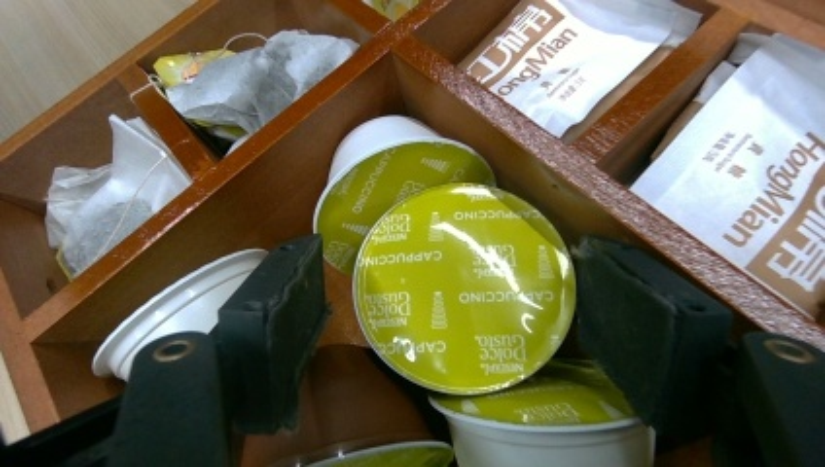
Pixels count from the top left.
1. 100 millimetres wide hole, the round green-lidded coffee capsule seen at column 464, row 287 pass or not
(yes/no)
Yes
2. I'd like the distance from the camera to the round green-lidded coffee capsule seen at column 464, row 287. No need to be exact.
0.10 metres
